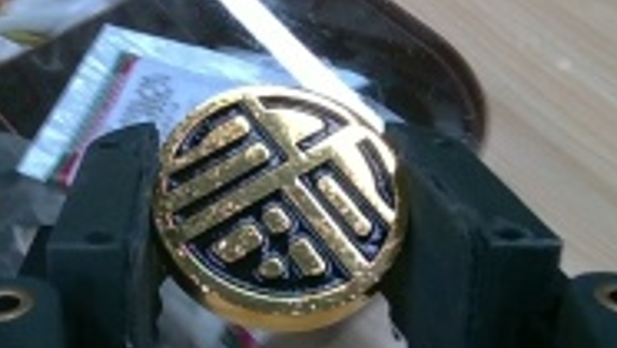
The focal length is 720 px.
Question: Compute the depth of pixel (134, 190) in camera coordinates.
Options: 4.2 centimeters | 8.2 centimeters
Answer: 8.2 centimeters

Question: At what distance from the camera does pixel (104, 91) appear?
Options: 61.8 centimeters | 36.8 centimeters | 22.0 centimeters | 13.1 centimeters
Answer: 22.0 centimeters

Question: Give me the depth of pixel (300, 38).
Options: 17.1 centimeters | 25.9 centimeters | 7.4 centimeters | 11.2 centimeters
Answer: 25.9 centimeters

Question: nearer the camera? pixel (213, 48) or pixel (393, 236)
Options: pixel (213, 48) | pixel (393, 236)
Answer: pixel (393, 236)

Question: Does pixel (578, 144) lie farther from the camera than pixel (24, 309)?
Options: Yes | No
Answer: Yes

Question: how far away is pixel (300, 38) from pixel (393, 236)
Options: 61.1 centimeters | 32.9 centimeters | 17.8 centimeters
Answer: 17.8 centimeters

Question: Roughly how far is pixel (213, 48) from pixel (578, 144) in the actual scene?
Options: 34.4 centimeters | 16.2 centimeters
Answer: 16.2 centimeters

